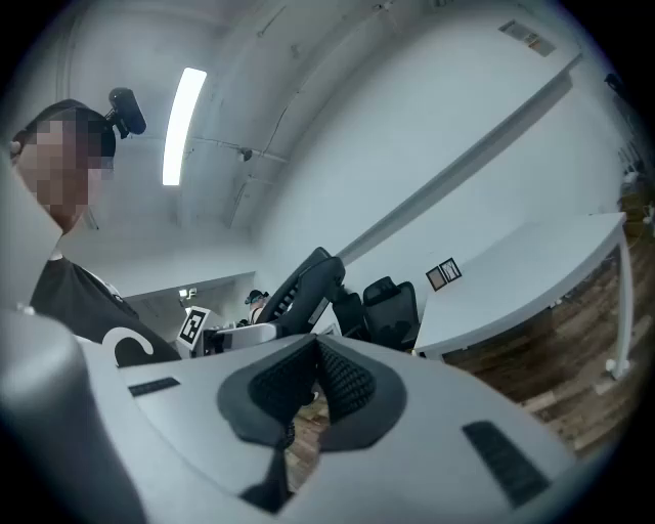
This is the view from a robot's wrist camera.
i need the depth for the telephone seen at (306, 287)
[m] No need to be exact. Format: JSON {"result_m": 0.2}
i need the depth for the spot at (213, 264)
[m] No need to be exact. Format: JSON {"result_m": 2.2}
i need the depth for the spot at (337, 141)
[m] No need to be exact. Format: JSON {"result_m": 1.5}
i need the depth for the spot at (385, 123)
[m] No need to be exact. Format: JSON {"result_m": 1.1}
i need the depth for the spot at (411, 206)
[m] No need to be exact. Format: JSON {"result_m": 1.3}
